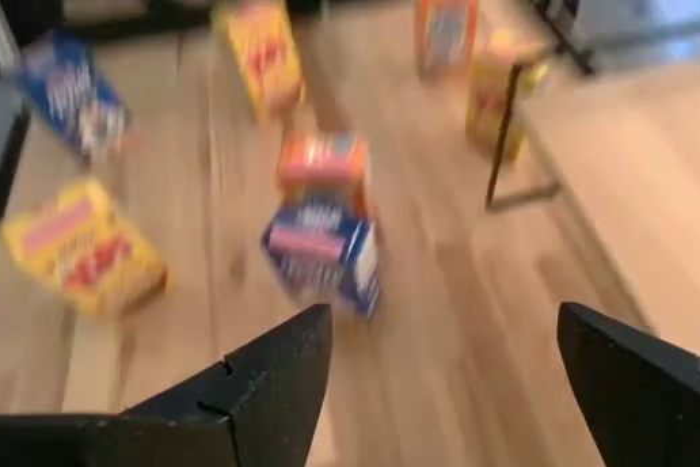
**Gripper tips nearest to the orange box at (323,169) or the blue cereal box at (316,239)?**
The blue cereal box

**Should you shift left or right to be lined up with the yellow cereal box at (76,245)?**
Left

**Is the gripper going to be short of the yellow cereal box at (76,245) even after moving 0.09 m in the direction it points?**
Yes

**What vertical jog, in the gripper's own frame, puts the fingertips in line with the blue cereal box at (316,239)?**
Down 0.050 m

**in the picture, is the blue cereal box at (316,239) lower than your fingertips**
No

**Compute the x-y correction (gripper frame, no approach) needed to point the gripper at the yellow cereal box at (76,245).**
Left 0.268 m / down 0.063 m

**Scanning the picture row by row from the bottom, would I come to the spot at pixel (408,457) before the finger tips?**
Yes

